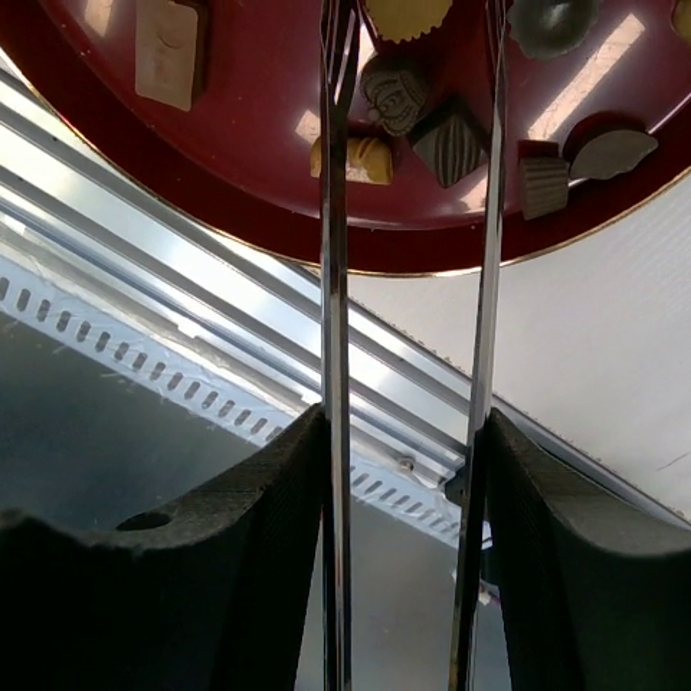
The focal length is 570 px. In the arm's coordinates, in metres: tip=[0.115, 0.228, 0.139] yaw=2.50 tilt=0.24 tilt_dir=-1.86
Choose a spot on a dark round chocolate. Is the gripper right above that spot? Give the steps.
Dark round chocolate: at (392, 87)
Where the gripper would land: (433, 216)
Error right in the picture ≈ -0.015 m
Error up in the picture ≈ 0.057 m
Picture right, in the arm's axes = (cos(yaw), sin(yaw)) = (cos(2.50), sin(2.50)) = (-0.801, 0.598)
Picture up, in the arm's axes = (-sin(yaw), cos(yaw)) = (-0.598, -0.801)
Move = error right * picture right + error up * picture up = -0.015 * (-0.801, 0.598) + 0.057 * (-0.598, -0.801) = (-0.022, -0.055) m
Goal = tip + move = (0.115, 0.228) + (-0.022, -0.055) = (0.093, 0.173) m
Distance to move = sqrt((-0.022)^2 + (-0.055)^2) = 0.059 m
Lined up (within 0.02 m)? 0.059 >= 0.02, so no
